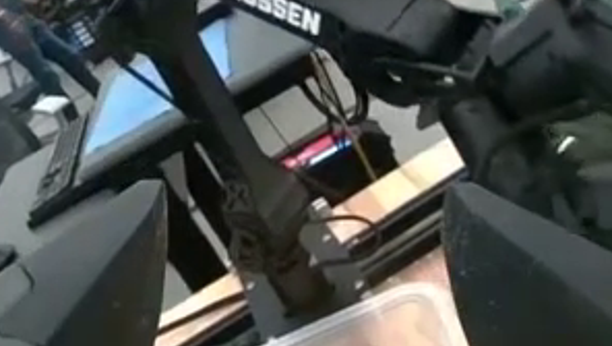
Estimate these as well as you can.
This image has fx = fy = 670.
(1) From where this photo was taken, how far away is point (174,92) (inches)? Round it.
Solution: around 24 in
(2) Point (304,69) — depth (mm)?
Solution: around 1134 mm
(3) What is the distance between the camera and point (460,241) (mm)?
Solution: around 101 mm
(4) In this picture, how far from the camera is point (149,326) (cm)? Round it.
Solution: around 9 cm
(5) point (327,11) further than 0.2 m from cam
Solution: yes
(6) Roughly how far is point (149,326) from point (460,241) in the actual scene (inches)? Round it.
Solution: around 2 in
